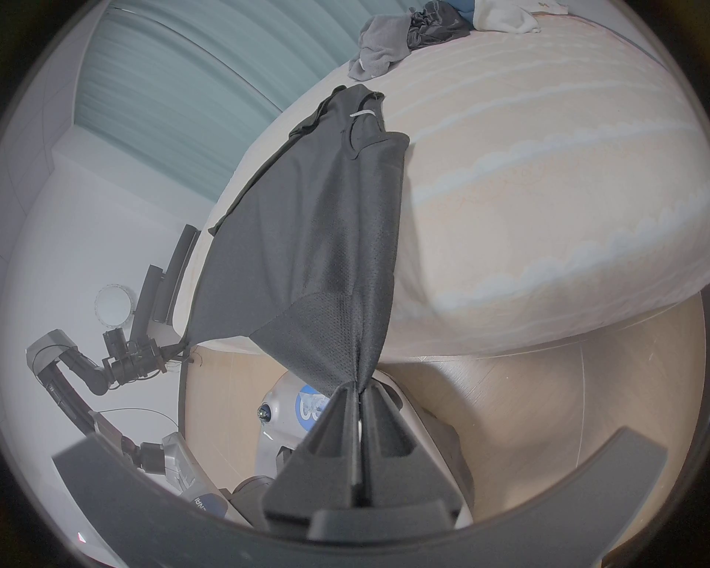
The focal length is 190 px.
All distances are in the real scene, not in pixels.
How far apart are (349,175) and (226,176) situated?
244.1 centimetres

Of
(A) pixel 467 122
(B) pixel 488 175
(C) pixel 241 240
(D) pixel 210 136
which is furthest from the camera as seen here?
(D) pixel 210 136

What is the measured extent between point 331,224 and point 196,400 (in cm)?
229.2

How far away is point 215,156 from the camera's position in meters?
1.510

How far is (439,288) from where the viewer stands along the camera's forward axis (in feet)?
0.355

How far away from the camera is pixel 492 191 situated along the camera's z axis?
9.2 cm

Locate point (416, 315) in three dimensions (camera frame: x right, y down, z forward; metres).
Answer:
(0.043, 0.021, 0.125)

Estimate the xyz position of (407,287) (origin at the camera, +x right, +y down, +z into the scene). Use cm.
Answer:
(3.4, 0.2, 11.9)

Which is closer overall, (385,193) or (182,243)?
(385,193)

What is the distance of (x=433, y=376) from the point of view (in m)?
0.427

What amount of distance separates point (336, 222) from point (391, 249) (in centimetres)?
6.7

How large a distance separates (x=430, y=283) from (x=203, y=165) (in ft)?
8.602

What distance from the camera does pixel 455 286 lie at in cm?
10.3

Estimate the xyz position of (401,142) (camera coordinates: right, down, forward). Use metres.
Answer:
(0.040, -0.120, 0.138)

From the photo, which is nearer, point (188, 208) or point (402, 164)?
point (402, 164)

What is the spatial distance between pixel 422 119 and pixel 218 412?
1770mm

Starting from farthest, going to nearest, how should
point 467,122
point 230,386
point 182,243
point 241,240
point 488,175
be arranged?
point 182,243, point 230,386, point 241,240, point 467,122, point 488,175

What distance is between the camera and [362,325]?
109 millimetres

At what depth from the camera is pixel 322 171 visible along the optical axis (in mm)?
204

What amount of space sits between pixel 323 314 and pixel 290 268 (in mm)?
77

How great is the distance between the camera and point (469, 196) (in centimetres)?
10.1

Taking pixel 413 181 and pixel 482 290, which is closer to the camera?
pixel 482 290

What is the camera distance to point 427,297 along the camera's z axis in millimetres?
114
